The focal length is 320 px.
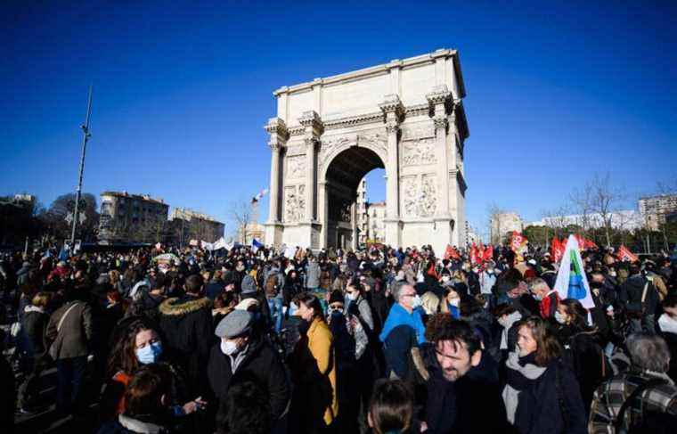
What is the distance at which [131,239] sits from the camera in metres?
62.4

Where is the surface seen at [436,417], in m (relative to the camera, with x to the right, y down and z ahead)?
(0.70, 1.44, 2.33)

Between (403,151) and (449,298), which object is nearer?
(449,298)

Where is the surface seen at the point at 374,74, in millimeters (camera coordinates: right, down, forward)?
(2975, -11754, 26703)

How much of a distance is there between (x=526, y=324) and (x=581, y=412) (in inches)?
26.7

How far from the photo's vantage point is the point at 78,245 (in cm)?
1861

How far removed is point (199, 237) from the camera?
2699 inches

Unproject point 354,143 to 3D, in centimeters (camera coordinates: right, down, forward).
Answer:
(126, -591, 2619)

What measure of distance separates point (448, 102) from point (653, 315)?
1933 cm

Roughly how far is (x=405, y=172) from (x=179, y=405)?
75.7ft

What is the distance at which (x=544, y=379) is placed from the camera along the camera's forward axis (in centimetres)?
255

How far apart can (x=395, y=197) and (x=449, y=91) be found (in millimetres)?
8269

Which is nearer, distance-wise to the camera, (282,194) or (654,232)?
(282,194)

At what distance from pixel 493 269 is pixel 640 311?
170 inches

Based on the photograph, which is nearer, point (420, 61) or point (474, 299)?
point (474, 299)

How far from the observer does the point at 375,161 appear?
30453mm

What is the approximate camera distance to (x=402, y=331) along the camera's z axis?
3678 millimetres

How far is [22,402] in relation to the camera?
15.2ft

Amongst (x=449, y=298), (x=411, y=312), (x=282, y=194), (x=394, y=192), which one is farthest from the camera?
(x=282, y=194)

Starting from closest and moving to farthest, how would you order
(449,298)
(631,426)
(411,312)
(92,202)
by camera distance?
(631,426)
(411,312)
(449,298)
(92,202)

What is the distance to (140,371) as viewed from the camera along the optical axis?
2107 millimetres

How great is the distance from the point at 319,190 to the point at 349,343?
73.4ft

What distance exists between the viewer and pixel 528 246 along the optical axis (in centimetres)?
2548
